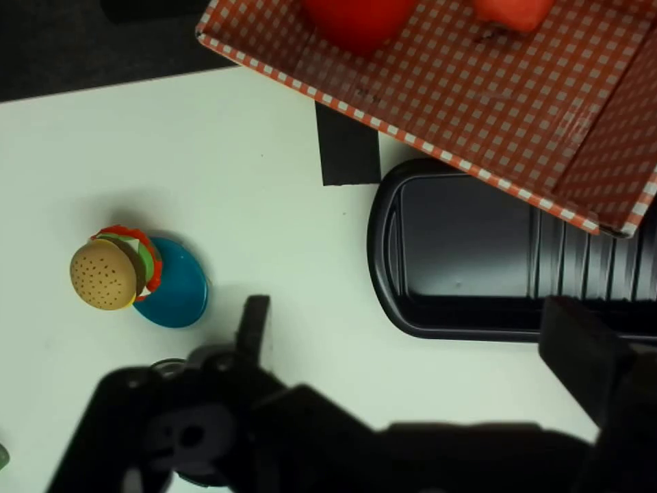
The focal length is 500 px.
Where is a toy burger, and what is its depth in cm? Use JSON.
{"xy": [117, 261], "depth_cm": 43.9}
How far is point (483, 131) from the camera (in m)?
0.359
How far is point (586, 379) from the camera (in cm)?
13.4
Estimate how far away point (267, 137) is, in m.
0.431
